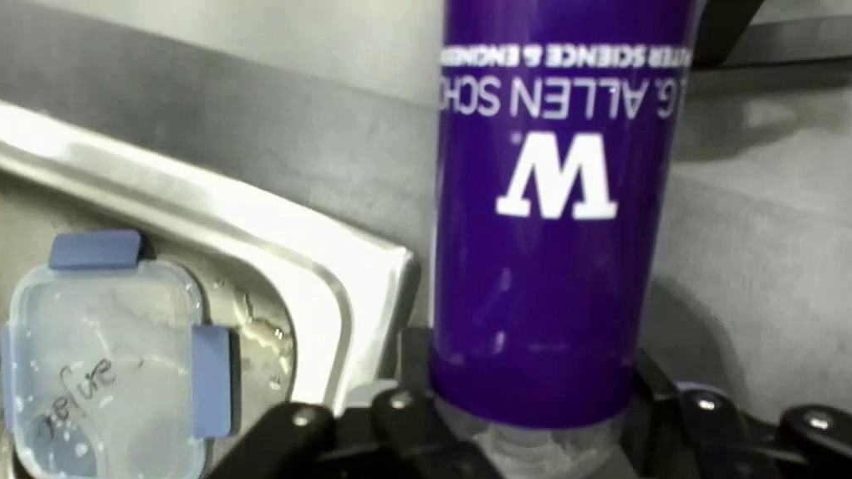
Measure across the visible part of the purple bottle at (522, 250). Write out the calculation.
Physical size ≈ 4.7 cm
Edge pixels: (434, 248), (653, 255)
Apparent size = sqrt((653 - 434)^2 + (255 - 248)^2) = 219 px
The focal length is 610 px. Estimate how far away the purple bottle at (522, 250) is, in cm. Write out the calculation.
Distance = focal length * physical size / apparent size = 610 * 4.7 / 219 = 13.1 cm
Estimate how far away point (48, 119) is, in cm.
32.2
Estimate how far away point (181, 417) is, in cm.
44.3
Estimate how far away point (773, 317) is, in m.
0.232
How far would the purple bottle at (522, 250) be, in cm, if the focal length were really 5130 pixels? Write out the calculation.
Distance = focal length * physical size / apparent size = 5130 * 4.7 / 219 = 110.1 cm
